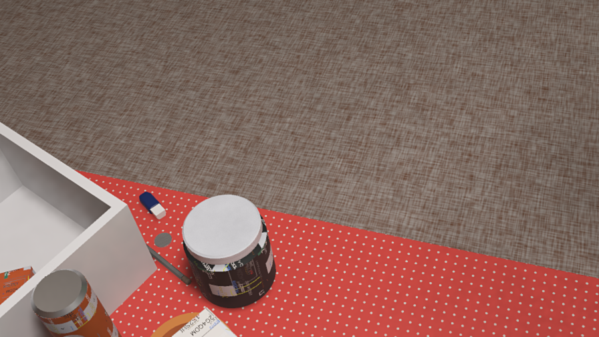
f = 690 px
Is the coin at [162, 240] nearer than 45 centimetres to the camera or not? True or false?
Answer: false
Find the distance between the pencil at [169, 266] and the camera. (Unit: cm) Use a full sentence.
Answer: The distance from the camera to the pencil at [169, 266] is 79.4 centimetres.
Depth reading at the jar at [229, 251] (cm)? Use a full sentence.
Answer: The depth of the jar at [229, 251] is 68.6 centimetres.
How far is the plug at [152, 204] from where the picture was taken (cm)? Use a full sentence.
Answer: The distance from the camera to the plug at [152, 204] is 85.2 centimetres.
Pixel [274, 101] is how far from the camera (cm)? Use a full sentence.
Answer: From the lens, pixel [274, 101] is about 196.5 centimetres away.
From this vantage point, how far off is pixel [448, 71] (cm)? Use a full sentence.
Answer: Judging by eye, pixel [448, 71] is 197.0 centimetres from the camera.
